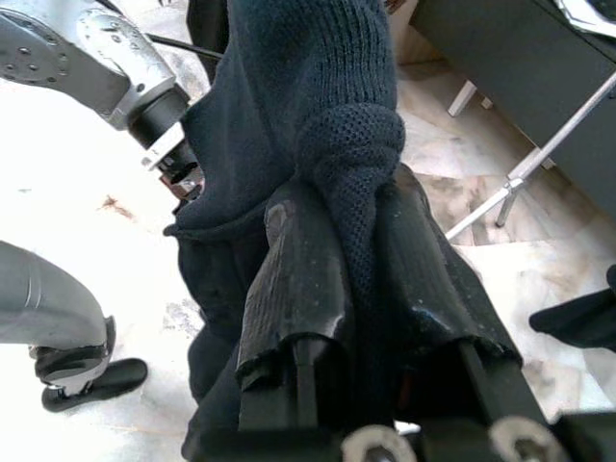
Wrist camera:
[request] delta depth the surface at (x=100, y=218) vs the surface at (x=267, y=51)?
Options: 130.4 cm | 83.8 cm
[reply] 83.8 cm
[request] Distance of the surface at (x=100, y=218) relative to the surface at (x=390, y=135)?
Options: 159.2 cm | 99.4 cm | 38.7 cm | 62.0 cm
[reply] 99.4 cm
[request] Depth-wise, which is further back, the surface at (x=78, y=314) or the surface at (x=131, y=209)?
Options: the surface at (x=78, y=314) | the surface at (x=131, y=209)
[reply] the surface at (x=131, y=209)
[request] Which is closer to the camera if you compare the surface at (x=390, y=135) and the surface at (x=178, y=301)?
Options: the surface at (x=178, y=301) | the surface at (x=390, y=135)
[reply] the surface at (x=390, y=135)
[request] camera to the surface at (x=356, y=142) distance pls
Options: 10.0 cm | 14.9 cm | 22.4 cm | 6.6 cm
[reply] 6.6 cm
